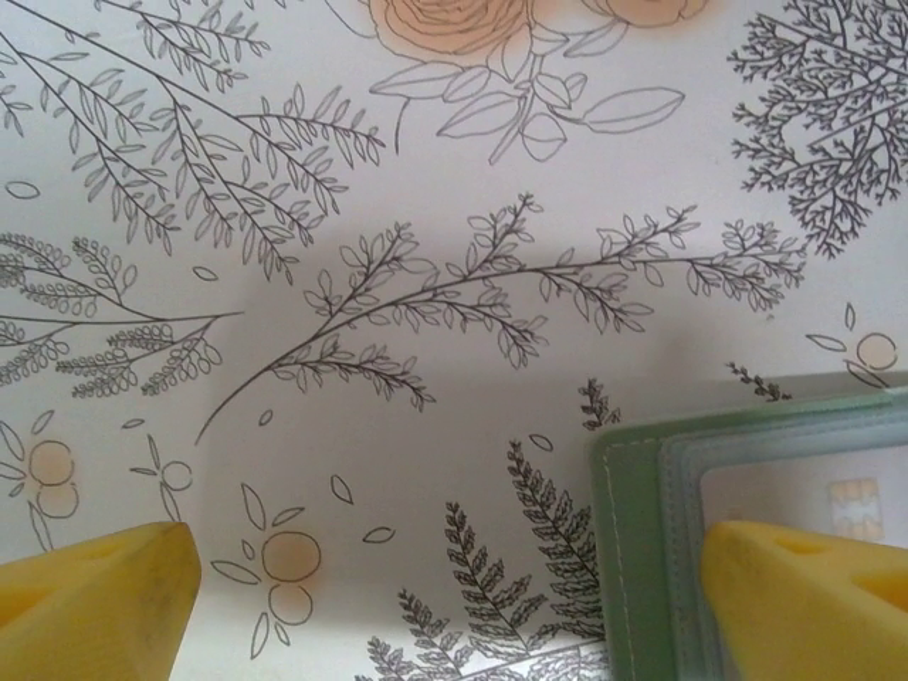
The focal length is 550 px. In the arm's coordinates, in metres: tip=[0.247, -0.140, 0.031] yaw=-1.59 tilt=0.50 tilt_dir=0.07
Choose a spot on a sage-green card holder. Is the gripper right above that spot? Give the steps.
Sage-green card holder: pixel (820, 467)
Where the gripper would land: (473, 513)
Error right in the image ~ 0.064 m
Error up in the image ~ 0.010 m
Image right, in the arm's axes = (cos(yaw), sin(yaw)) = (cos(-1.59), sin(-1.59)) = (-0.019, -1.000)
Image up, in the arm's axes = (-sin(yaw), cos(yaw)) = (1.000, -0.019)
Move = error right * image right + error up * image up = 0.064 * (-0.019, -1.000) + 0.010 * (1.000, -0.019) = (0.009, -0.064) m
New position = tip + move = (0.247, -0.140) + (0.009, -0.064) = (0.256, -0.204) m
Length of the move = sqrt(0.009**2 + (-0.064)**2) = 0.065 m
Lined up (within 0.02 m)? 0.065 >= 0.02, so no
